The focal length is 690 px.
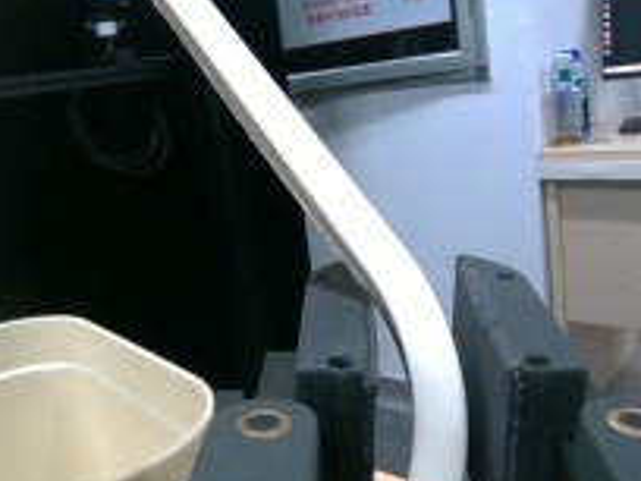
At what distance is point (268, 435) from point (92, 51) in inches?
64.42

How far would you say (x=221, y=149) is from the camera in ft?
5.514

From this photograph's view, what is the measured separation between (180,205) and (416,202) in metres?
0.600

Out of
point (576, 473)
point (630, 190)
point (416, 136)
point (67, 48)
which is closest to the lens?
point (576, 473)

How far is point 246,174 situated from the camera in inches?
68.46

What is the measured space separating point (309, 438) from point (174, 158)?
173.4 cm

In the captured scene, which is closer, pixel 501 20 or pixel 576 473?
pixel 576 473

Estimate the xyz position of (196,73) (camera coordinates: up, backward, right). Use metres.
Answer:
(0.393, -1.650, -0.291)

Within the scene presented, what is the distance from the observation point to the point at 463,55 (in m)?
1.519

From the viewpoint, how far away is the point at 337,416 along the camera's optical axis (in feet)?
0.246

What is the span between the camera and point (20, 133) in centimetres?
146.9

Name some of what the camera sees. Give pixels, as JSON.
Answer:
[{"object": "ring", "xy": [381, 284]}]

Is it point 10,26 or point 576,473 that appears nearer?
point 576,473

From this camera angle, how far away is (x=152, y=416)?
25.0 centimetres

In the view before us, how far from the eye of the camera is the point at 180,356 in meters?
1.806

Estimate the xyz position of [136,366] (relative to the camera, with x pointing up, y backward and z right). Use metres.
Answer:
(-0.047, -0.257, -0.068)

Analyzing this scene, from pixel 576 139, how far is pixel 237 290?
2.988ft

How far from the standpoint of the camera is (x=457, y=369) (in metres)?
0.084
